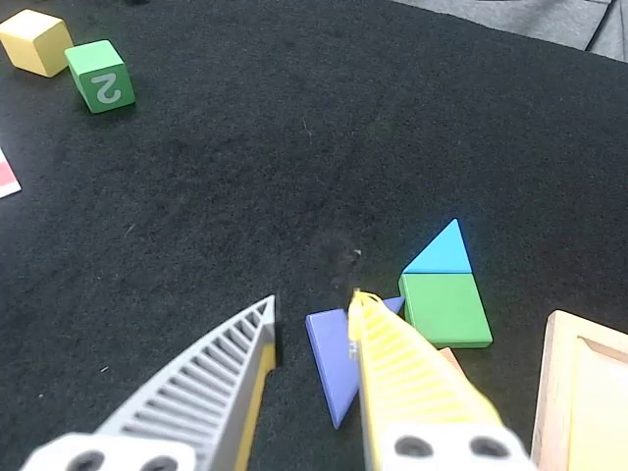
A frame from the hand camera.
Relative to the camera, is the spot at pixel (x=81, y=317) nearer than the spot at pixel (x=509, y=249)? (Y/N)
Y
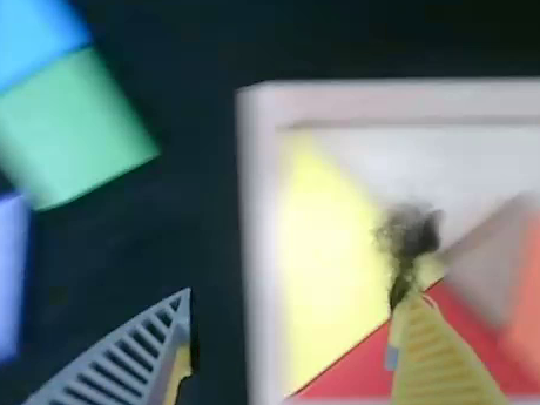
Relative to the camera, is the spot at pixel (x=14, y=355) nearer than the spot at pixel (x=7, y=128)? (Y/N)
N
